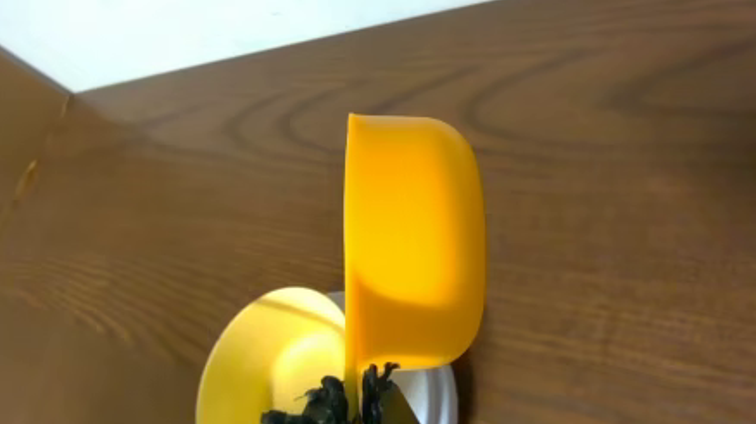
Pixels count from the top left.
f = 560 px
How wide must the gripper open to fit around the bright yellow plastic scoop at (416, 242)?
1.0 inches.
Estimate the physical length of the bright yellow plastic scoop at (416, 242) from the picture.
1.9 inches.
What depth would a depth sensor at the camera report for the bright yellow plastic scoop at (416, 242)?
3.9 inches.
